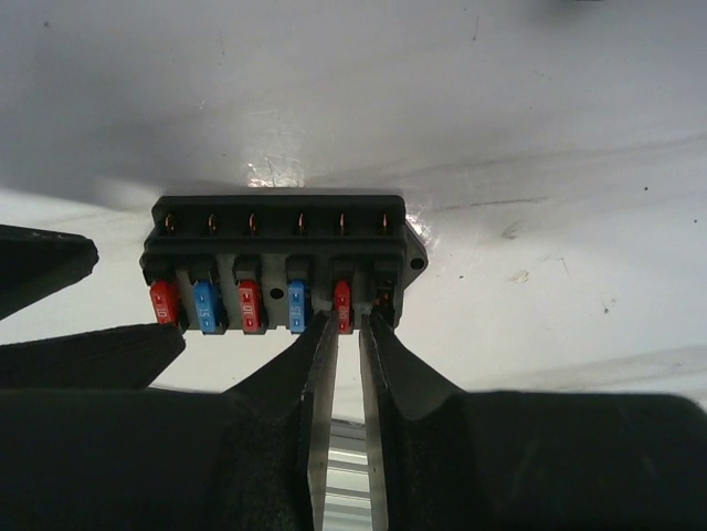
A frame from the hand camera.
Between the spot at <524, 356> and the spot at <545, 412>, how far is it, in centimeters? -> approx. 19.9cm
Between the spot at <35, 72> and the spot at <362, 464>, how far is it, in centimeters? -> approx. 24.5cm
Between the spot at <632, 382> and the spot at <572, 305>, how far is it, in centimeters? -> approx. 7.0cm
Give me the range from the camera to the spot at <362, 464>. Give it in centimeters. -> approx. 26.2cm
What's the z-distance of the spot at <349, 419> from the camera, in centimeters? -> approx. 24.4cm
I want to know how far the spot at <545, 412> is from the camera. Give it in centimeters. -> approx. 3.3cm
